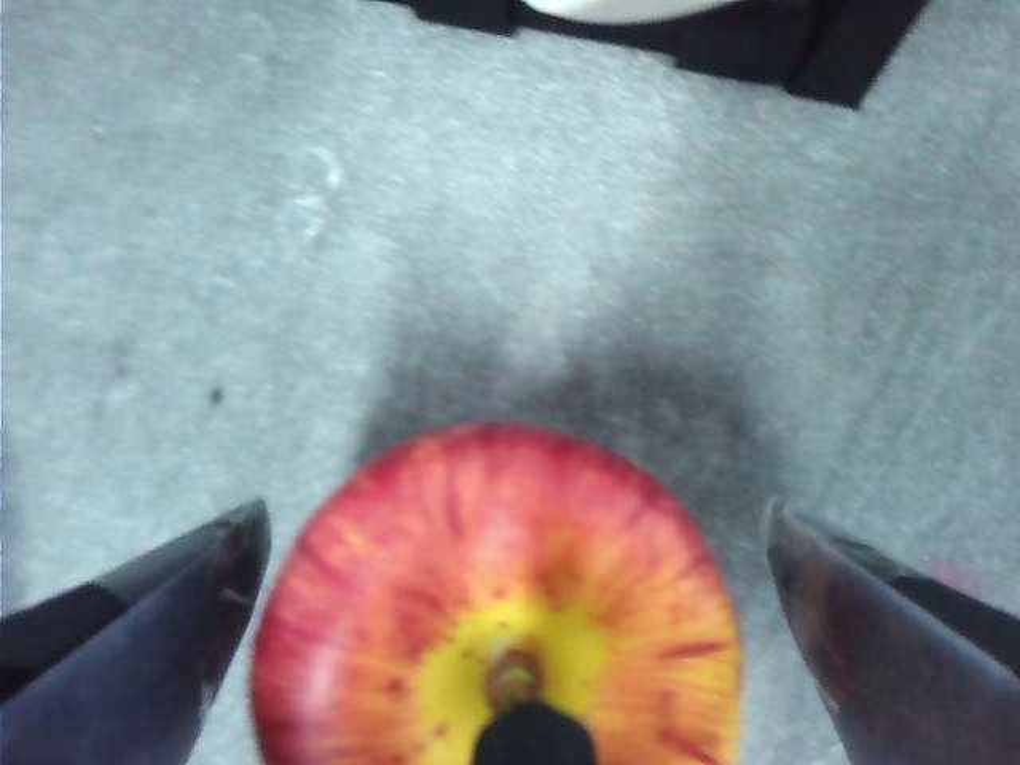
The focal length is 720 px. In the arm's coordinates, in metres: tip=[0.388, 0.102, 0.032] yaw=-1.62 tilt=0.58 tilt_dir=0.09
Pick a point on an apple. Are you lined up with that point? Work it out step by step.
Apple: at (501, 566)
Going straight down, the gripper lands at: (522, 518)
Offset right in the image ~ 0.000 m
Offset up in the image ~ -0.007 m
Image right, in the arm's axes = (cos(yaw), sin(yaw)) = (cos(-1.62), sin(-1.62)) = (-0.049, -0.999)
Image up, in the arm's axes = (-sin(yaw), cos(yaw)) = (0.999, -0.049)
Move = offset right * image right + offset up * image up = 0.000 * (-0.049, -0.999) + (-0.007) * (0.999, -0.049) = (-0.007, 0.000) m
Target = tip + move = (0.388, 0.102) + (-0.007, 0.000) = (0.381, 0.102) m
Distance to move = sqrt((-0.007)**2 + 0.000**2) = 0.007 m
Lined up (within 0.02 m)? 0.007 < 0.02, so yes
